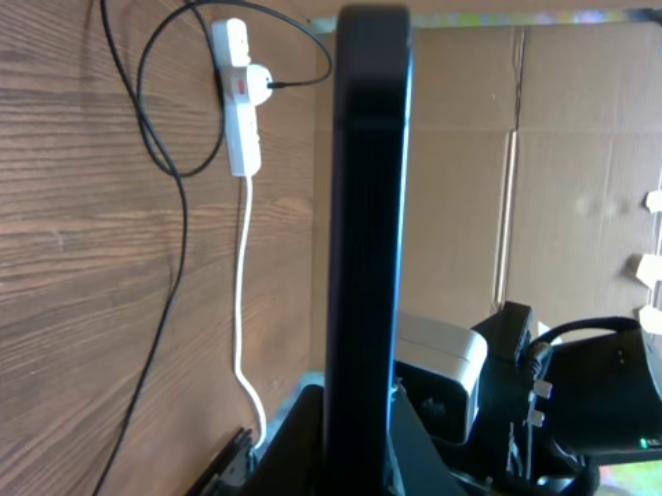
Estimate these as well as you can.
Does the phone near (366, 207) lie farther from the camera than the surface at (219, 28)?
no
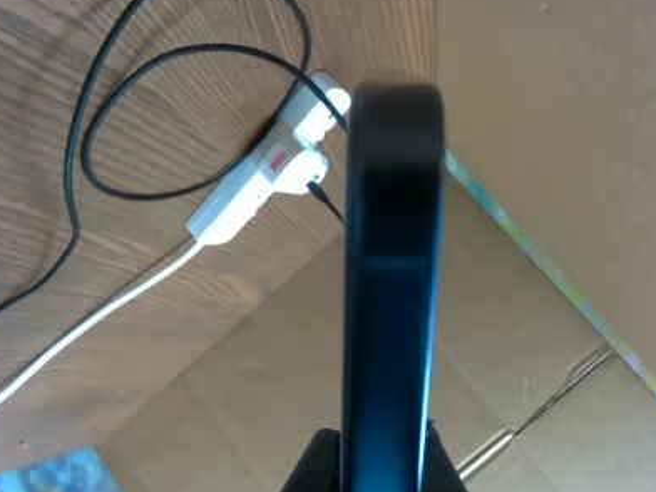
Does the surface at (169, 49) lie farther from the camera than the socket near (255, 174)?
no
